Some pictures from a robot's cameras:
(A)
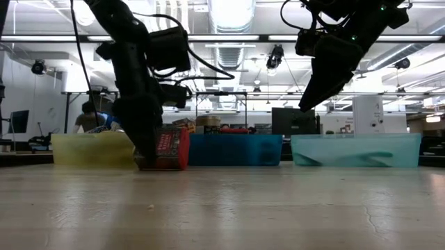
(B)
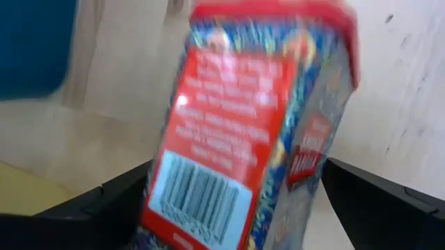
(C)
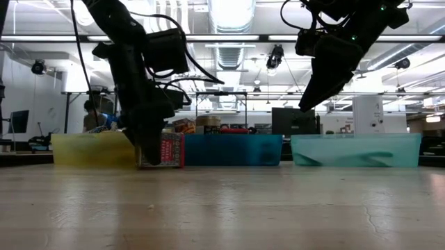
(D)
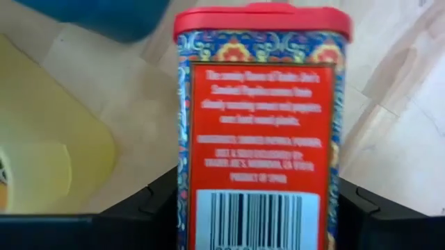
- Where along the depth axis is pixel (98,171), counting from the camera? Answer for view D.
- ~0.107 m.
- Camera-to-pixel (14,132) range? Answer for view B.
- ~0.121 m.
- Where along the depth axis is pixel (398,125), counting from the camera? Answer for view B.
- ~0.122 m.
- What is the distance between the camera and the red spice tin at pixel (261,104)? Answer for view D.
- ~0.057 m.
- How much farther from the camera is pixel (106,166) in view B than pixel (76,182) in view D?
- 0.036 m.
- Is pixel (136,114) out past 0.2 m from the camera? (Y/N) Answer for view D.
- N.
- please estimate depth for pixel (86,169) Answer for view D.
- ~0.094 m.
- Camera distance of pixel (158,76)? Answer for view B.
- ~0.120 m.
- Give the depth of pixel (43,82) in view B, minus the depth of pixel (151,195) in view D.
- 0.036 m.
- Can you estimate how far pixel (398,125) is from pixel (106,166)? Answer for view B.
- ~0.161 m.
